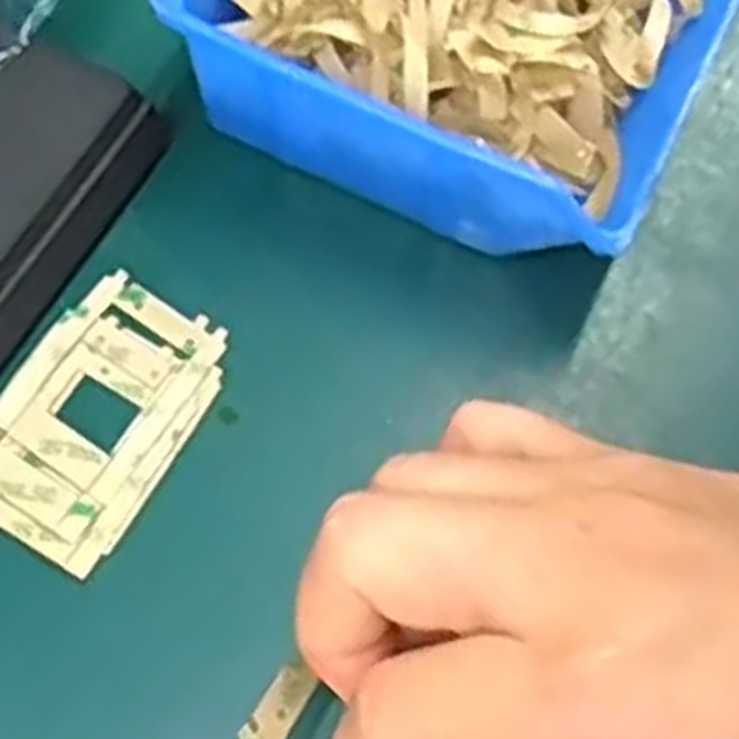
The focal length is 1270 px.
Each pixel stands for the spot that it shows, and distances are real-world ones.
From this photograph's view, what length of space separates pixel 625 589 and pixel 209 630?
0.135 m

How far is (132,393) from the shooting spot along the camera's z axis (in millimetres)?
340

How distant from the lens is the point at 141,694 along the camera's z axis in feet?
1.042

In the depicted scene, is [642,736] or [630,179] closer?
[642,736]

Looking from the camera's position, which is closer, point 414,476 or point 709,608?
point 709,608

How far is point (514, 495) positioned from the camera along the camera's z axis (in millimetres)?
238

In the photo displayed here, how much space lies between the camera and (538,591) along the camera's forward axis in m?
0.223

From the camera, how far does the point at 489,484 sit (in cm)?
24.1

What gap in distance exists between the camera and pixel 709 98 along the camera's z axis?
37.5cm

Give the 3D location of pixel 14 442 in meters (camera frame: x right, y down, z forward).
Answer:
(-0.093, 0.019, 0.334)

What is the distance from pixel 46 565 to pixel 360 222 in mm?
124

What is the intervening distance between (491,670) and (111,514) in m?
0.139

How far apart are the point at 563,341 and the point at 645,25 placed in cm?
9.1

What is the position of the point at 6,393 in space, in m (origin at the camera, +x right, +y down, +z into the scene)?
(-0.096, 0.006, 0.337)

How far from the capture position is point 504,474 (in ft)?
0.796

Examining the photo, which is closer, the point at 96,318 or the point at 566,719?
the point at 566,719

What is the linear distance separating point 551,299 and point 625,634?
0.155 m

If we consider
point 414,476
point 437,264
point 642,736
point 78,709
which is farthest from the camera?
point 437,264

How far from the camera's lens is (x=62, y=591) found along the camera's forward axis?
1.062 feet

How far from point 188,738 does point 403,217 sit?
14.6cm

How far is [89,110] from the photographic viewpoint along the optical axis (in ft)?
1.082

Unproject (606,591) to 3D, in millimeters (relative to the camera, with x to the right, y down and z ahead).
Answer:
(40, 37, 221)

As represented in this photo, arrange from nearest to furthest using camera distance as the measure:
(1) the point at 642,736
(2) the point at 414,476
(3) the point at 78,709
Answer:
(1) the point at 642,736 → (2) the point at 414,476 → (3) the point at 78,709
